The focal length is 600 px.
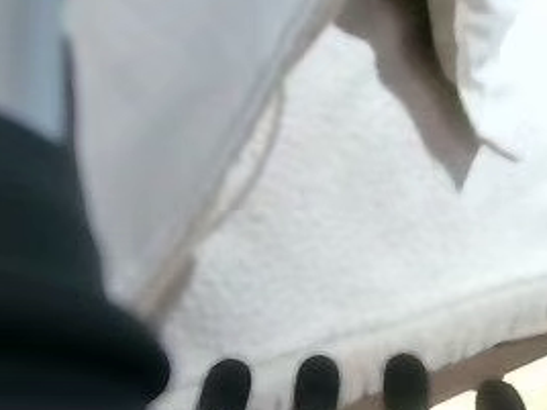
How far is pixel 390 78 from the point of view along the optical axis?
1.403ft

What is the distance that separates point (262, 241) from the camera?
0.338m

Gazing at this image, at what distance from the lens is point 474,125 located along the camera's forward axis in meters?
0.467

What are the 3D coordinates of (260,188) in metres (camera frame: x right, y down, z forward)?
(-0.005, -0.009, 0.339)

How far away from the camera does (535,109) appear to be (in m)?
0.538

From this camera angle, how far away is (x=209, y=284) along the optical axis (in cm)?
31.3

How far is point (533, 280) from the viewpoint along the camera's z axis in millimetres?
600

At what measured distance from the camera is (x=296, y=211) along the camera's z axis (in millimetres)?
357

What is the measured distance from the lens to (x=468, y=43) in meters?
0.430
